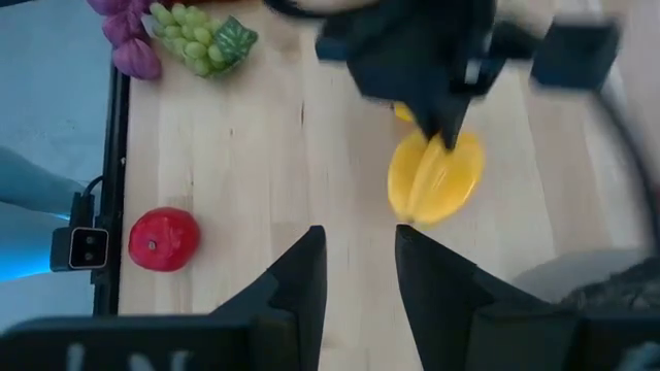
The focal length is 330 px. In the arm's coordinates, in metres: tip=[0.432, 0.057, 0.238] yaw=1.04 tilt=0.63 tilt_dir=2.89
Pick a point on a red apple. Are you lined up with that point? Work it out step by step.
Red apple: at (163, 239)
Going straight down, the gripper lands at: (386, 259)
Error right in the picture ≈ -0.211 m
Error up in the picture ≈ 0.018 m
Picture right, in the arm's axes = (cos(yaw), sin(yaw)) = (cos(1.04), sin(1.04)) = (0.506, 0.862)
Picture up, in the arm's axes = (-sin(yaw), cos(yaw)) = (-0.862, 0.506)
Move = error right * picture right + error up * picture up = -0.211 * (0.506, 0.862) + 0.018 * (-0.862, 0.506) = (-0.122, -0.173) m
New position = tip + move = (0.432, 0.057) + (-0.122, -0.173) = (0.310, -0.116) m
Distance to move = sqrt((-0.122)^2 + (-0.173)^2) = 0.212 m
Lined up (within 0.02 m)? 0.212 >= 0.02, so no
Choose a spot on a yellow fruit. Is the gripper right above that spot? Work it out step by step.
Yellow fruit: at (435, 177)
Going straight down, the gripper lands at: (386, 259)
Error right in the picture ≈ 0.046 m
Error up in the picture ≈ 0.064 m
Picture right, in the arm's axes = (cos(yaw), sin(yaw)) = (cos(1.04), sin(1.04)) = (0.506, 0.862)
Picture up, in the arm's axes = (-sin(yaw), cos(yaw)) = (-0.862, 0.506)
Move = error right * picture right + error up * picture up = 0.046 * (0.506, 0.862) + 0.064 * (-0.862, 0.506) = (-0.032, 0.072) m
New position = tip + move = (0.432, 0.057) + (-0.032, 0.072) = (0.400, 0.129) m
Distance to move = sqrt((-0.032)^2 + 0.072^2) = 0.079 m
Lined up (within 0.02 m)? 0.079 >= 0.02, so no
